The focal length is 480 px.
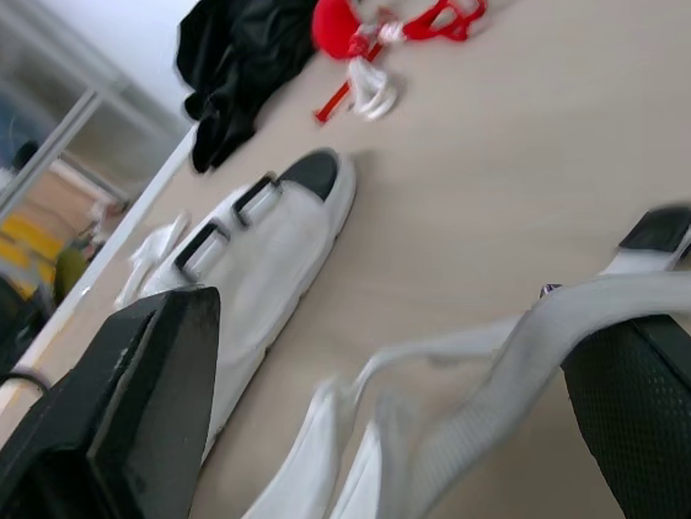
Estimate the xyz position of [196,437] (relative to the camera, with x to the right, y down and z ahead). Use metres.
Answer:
(-0.025, 0.029, 0.079)

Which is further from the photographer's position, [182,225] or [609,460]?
[182,225]

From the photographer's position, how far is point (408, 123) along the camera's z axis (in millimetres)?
308

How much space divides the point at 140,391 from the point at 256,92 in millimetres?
527

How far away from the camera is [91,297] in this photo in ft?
2.150

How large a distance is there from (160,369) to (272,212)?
0.654ft

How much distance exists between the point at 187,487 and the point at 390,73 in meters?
0.347

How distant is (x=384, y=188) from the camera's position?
0.933 feet

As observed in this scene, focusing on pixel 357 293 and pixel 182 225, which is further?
pixel 182 225

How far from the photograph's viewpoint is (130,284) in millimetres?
346

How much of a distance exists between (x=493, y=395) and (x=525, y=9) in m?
0.279

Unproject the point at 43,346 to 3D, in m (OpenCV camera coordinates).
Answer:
(-0.442, 0.127, 0.685)

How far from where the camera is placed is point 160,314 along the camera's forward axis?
0.074 metres

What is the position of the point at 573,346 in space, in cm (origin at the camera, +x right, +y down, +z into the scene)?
(3.8, 1.4, 8.0)

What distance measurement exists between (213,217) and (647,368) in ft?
0.697

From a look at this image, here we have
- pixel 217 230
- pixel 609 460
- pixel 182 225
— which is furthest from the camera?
pixel 182 225

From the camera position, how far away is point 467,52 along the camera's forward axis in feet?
0.998

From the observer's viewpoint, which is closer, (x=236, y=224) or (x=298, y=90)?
(x=236, y=224)

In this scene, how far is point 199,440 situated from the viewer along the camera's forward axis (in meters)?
0.081

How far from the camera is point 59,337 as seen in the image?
643mm

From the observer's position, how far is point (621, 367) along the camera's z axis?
0.074m

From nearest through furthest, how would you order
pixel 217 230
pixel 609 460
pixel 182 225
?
pixel 609 460 < pixel 217 230 < pixel 182 225
